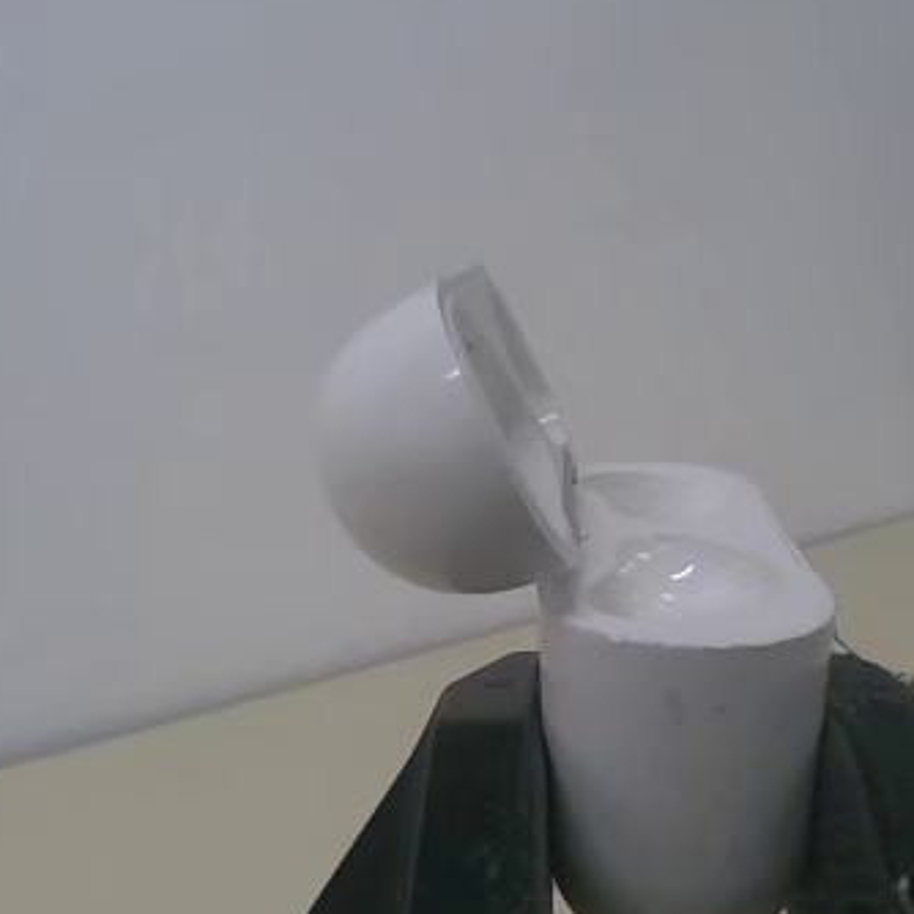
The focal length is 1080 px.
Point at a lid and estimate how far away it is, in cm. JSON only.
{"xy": [447, 469], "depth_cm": 6.8}
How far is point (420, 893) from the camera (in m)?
0.06
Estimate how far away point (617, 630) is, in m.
0.07
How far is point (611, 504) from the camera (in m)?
0.08
